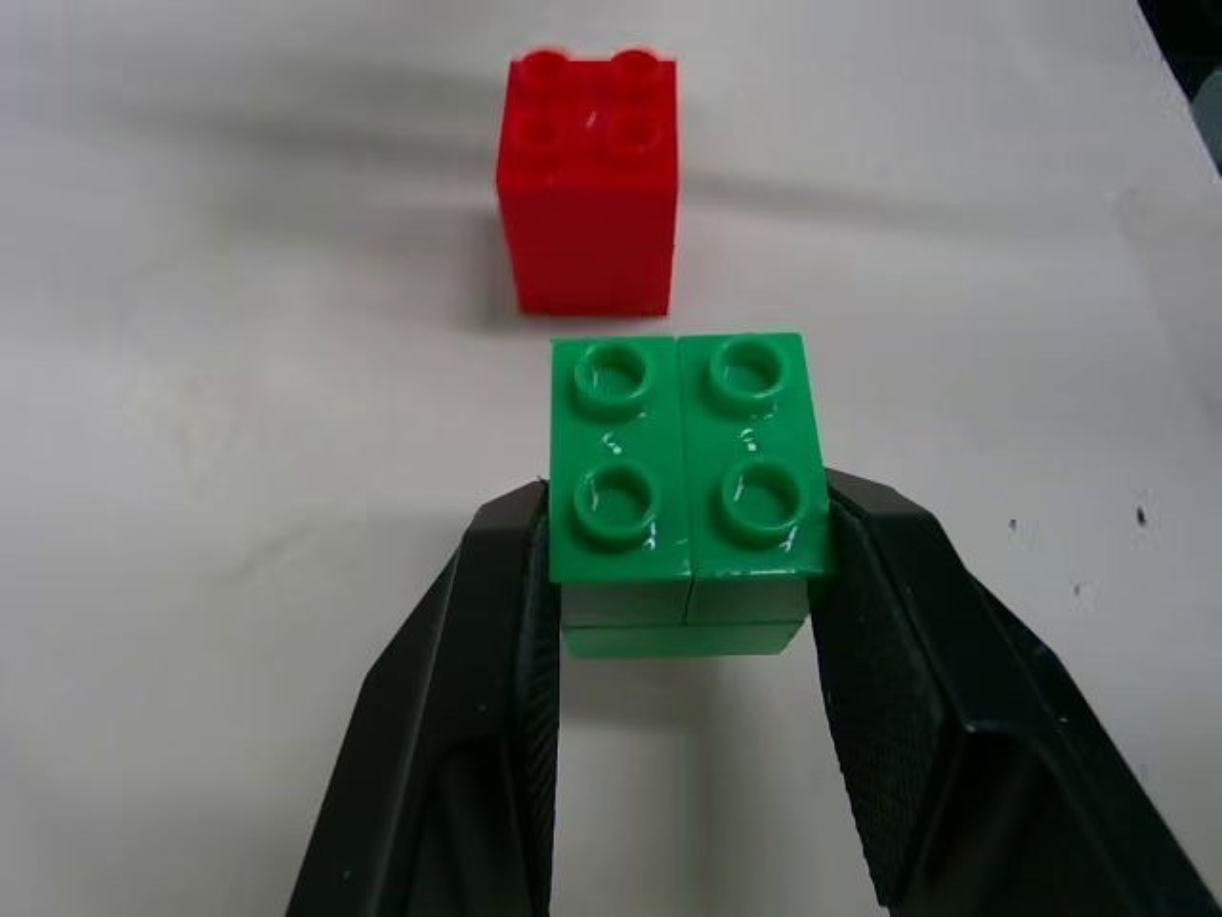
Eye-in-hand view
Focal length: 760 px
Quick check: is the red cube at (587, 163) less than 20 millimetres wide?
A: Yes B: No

B

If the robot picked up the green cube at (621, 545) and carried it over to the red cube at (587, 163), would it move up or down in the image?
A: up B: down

A

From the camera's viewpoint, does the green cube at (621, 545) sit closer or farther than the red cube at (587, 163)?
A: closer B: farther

A

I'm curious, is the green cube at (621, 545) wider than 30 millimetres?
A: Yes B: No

B

